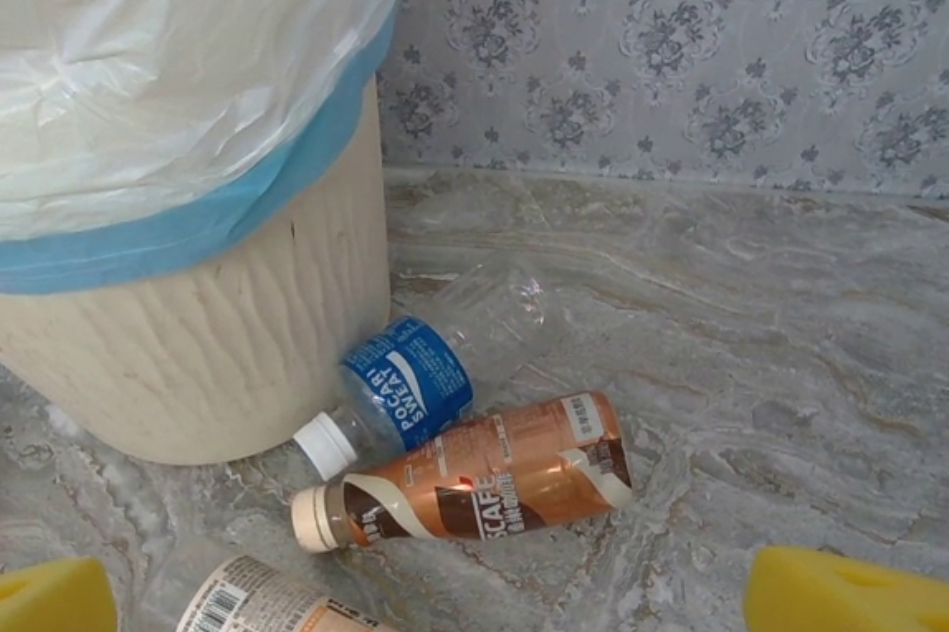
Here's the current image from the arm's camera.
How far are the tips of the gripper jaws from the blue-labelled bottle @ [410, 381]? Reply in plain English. It measures 23.1 cm.
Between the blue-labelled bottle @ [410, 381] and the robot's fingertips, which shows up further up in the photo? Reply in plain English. In the photo, the blue-labelled bottle @ [410, 381] appears further up.
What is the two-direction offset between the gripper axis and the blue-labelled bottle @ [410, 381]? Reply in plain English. Move the gripper 0.6 cm to the left and 8.5 cm down.
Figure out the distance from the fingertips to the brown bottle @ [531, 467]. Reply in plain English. 20.9 cm in a straight line.
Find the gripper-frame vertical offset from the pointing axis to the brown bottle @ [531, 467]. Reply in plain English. For the arm to point straight at the brown bottle @ [531, 467], its up/down shift in the gripper's own frame is 10.7 cm down.
